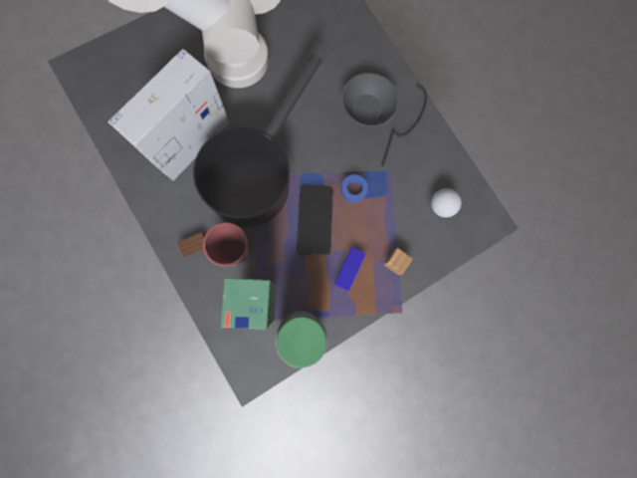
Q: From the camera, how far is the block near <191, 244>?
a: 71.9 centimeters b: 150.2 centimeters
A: a: 71.9 centimeters
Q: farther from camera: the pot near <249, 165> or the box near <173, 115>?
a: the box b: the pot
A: b: the pot
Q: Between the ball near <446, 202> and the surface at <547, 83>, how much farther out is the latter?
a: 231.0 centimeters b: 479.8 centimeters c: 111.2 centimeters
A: c: 111.2 centimeters
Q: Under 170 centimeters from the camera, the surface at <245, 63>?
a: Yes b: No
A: a: Yes
